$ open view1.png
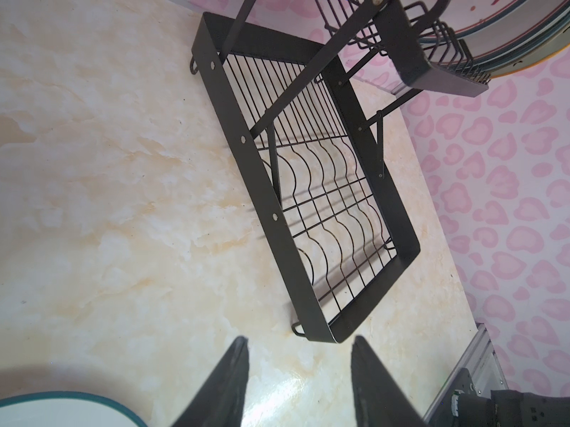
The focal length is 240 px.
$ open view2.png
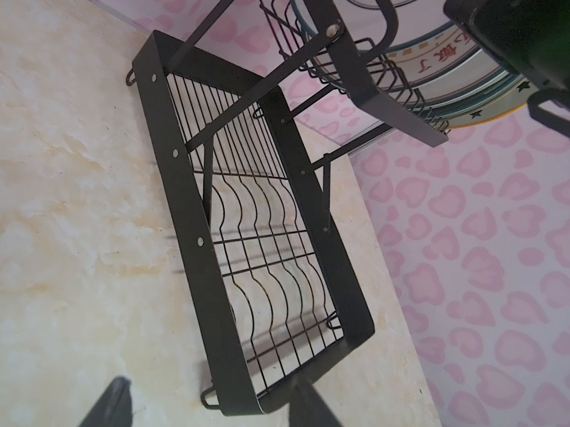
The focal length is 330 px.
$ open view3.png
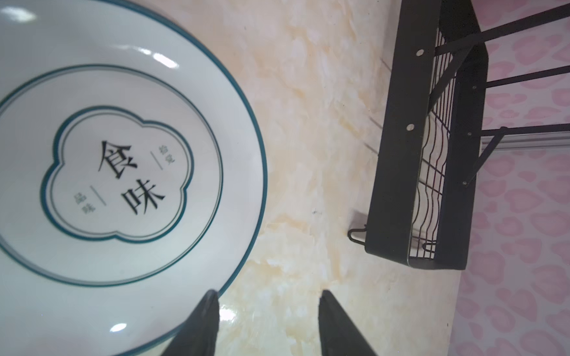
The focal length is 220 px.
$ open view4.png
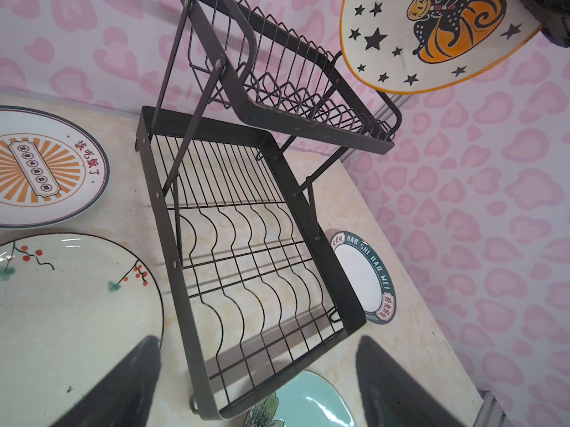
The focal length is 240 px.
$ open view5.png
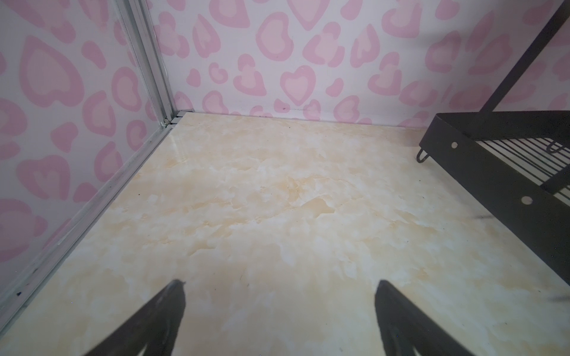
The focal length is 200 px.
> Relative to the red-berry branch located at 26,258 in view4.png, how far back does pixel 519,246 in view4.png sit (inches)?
Approximately 16.5 in.
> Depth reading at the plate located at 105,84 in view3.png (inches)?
Approximately 5.0 in.
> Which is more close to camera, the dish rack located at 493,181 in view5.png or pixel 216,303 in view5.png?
Pixel 216,303 in view5.png.
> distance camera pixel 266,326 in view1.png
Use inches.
Approximately 11.9 in.
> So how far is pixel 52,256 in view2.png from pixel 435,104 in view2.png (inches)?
Approximately 14.6 in.
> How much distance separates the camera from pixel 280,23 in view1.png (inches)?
Approximately 18.7 in.
